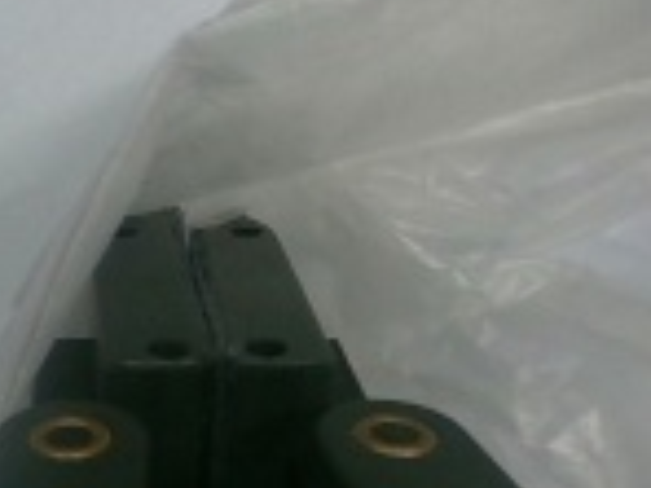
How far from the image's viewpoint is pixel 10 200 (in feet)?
0.39

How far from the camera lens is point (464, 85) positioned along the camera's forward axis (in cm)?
12.7

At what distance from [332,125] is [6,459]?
0.223ft

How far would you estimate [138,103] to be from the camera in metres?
0.12

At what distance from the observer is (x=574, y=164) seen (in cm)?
12.6

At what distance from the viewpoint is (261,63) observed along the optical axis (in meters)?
0.12

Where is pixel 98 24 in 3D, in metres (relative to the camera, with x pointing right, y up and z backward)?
(-0.031, 0.030, -0.130)

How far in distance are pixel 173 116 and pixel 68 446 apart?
0.06m

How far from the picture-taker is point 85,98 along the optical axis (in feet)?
0.41

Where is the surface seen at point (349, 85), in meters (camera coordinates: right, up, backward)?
(0.002, 0.020, -0.124)

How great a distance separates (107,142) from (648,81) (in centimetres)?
6.7

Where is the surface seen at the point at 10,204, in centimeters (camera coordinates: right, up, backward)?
(-4.0, 0.5, -11.7)

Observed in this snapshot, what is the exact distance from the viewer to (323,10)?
0.404 feet

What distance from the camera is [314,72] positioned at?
0.403 feet

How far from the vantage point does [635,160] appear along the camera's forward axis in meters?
0.13
